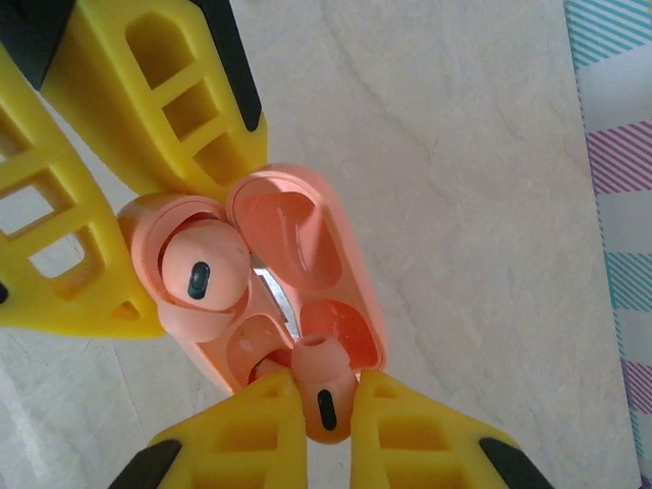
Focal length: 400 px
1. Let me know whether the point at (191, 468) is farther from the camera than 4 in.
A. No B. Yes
A.
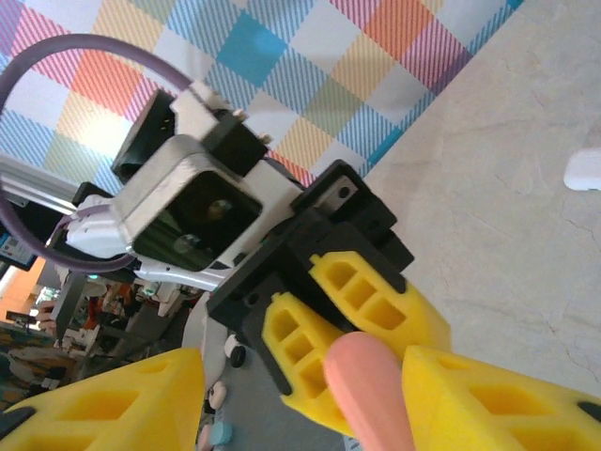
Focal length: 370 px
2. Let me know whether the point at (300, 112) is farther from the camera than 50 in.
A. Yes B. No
B.
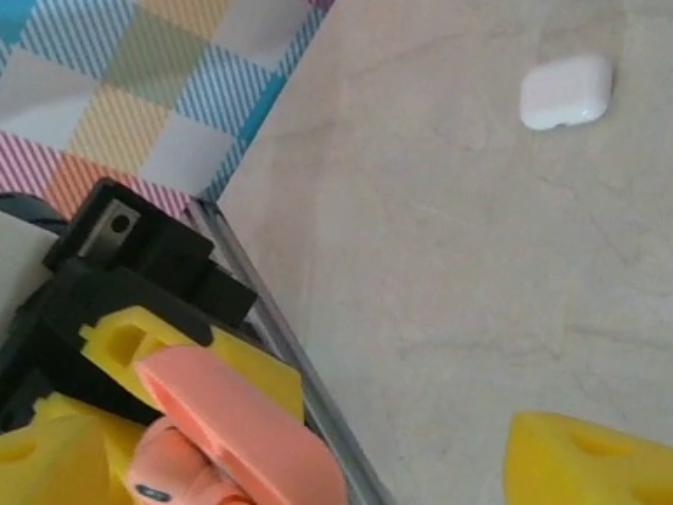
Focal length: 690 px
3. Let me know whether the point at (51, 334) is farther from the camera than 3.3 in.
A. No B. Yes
B.
